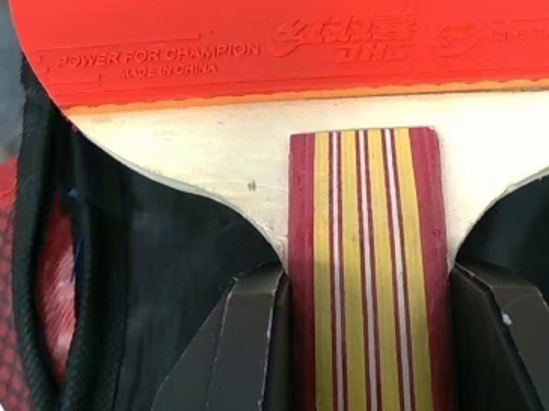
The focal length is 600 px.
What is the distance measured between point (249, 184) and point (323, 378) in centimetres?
3.4

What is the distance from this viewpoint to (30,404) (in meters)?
0.129

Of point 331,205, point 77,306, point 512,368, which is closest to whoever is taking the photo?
point 512,368

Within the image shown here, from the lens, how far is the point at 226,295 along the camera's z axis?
83mm

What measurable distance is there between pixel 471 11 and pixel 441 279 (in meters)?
0.046

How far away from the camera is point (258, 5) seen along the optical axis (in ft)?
0.341

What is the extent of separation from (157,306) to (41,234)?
0.033 meters

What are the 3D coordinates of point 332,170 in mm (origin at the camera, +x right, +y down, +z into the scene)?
(9, -5, 93)

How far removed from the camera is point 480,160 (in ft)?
0.304

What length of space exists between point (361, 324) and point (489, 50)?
0.051 meters

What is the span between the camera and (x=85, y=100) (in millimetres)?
108

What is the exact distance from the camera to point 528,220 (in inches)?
4.33

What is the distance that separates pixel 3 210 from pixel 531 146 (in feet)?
0.386

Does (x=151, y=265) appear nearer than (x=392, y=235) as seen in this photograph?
No

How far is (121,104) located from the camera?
0.106 metres

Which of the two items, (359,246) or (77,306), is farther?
(77,306)

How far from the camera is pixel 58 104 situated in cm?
10.9

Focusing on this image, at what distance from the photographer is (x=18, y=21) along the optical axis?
4.38 inches

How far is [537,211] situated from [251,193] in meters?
0.055

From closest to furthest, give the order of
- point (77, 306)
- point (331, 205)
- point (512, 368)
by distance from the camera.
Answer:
1. point (512, 368)
2. point (331, 205)
3. point (77, 306)

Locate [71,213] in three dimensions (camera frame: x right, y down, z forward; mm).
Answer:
(-44, 2, 130)

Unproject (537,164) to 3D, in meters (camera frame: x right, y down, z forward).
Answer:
(0.041, -0.006, 0.092)
